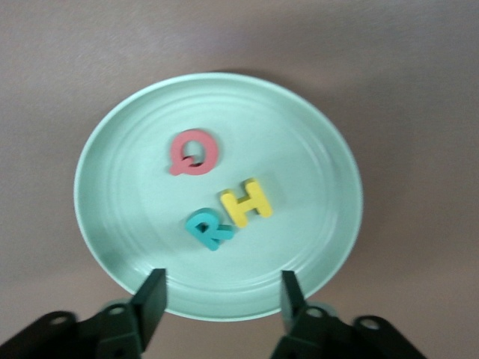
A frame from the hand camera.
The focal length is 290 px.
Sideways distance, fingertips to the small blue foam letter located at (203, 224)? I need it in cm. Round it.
2 centimeters to the left
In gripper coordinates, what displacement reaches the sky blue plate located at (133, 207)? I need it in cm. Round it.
7 centimeters to the left, 4 centimeters up, 6 centimeters forward
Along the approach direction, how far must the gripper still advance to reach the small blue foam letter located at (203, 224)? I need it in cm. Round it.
around 7 centimeters
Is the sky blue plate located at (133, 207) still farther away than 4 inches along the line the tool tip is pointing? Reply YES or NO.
NO
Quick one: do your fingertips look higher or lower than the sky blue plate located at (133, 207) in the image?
lower
